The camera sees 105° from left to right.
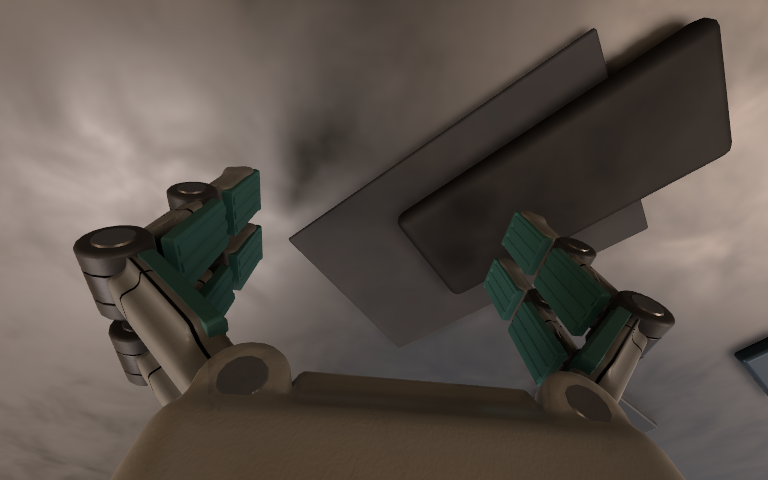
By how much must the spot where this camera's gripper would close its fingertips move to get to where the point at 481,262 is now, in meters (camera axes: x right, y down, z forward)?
(0.057, 0.016, 0.026)

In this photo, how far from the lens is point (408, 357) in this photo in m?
0.24

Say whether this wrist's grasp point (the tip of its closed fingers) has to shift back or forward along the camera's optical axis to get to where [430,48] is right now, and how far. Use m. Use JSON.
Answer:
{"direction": "back", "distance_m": 0.018}

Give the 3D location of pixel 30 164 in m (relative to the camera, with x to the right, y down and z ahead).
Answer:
(-0.182, -0.039, 0.152)

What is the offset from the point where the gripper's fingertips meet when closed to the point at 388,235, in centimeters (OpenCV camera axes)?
(0.2, 0.0, 2.5)

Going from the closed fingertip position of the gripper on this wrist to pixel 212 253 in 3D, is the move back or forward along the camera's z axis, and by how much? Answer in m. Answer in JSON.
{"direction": "back", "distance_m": 0.052}

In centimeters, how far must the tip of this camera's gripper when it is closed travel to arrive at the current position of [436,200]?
3.3

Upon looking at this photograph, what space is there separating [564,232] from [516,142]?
2.41 inches

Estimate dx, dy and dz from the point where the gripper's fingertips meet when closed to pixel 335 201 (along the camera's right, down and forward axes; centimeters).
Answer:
(-2.8, -1.9, 1.8)

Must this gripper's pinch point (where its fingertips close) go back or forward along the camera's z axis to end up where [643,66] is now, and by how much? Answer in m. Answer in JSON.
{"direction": "back", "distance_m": 0.023}

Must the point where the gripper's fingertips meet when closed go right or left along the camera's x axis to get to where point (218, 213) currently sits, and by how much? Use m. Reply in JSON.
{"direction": "left", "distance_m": 0.055}

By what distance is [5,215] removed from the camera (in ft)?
0.55

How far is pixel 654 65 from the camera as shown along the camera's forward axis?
0.12 metres

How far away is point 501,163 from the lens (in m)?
0.14

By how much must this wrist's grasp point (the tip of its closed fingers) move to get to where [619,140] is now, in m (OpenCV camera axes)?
(0.112, -0.044, -0.009)

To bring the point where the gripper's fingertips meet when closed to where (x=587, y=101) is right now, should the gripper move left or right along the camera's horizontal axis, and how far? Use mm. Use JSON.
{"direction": "right", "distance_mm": 91}

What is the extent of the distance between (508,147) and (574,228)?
63 mm

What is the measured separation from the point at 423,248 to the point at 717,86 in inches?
5.85

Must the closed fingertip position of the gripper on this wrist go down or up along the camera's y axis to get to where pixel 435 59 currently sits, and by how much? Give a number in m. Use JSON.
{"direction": "up", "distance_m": 0.078}

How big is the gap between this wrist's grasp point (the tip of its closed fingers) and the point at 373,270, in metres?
0.04
